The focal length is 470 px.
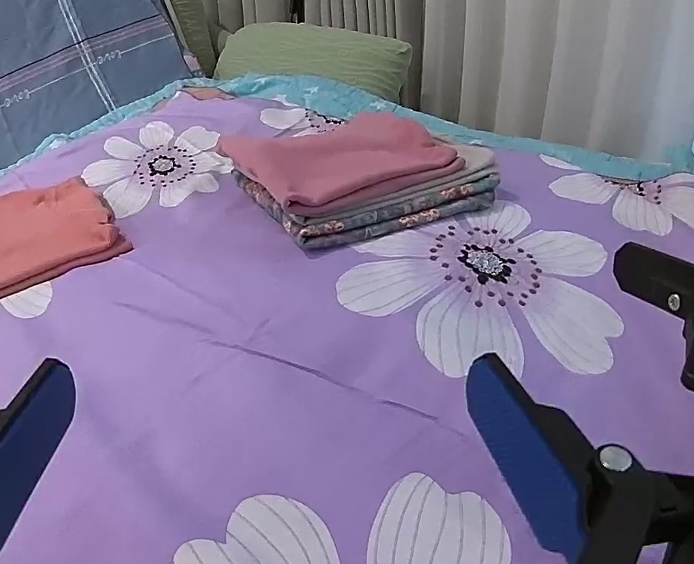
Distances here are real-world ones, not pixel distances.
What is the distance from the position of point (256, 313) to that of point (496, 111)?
918mm

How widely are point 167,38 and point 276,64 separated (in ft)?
1.009

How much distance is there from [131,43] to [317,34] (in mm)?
465

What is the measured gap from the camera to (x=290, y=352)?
311 millimetres

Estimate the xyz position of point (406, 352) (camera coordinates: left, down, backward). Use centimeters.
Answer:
(-4.0, 4.6, -30.9)

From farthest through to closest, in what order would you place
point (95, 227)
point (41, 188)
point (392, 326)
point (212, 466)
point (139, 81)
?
point (139, 81)
point (41, 188)
point (95, 227)
point (392, 326)
point (212, 466)

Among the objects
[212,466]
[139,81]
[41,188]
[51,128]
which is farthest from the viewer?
[139,81]

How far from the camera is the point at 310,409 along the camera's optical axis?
28.3 cm

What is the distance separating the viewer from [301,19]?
1156 mm

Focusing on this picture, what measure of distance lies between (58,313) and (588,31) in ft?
3.302

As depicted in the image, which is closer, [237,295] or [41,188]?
[237,295]

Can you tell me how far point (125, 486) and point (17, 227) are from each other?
0.389 meters

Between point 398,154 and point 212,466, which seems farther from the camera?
point 398,154

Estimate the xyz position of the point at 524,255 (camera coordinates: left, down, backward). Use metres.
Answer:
(-0.155, -0.020, -0.393)

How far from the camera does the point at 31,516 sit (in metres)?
0.208

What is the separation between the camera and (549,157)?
22.79 inches

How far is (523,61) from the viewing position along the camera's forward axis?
91.1cm

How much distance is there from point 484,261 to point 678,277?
0.254 m

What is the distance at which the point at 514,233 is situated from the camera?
417mm

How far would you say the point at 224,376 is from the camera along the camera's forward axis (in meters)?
0.298

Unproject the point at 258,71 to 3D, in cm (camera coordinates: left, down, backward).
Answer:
(20.3, -50.1, -104.1)

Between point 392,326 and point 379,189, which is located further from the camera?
point 379,189

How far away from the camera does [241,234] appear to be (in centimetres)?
43.7
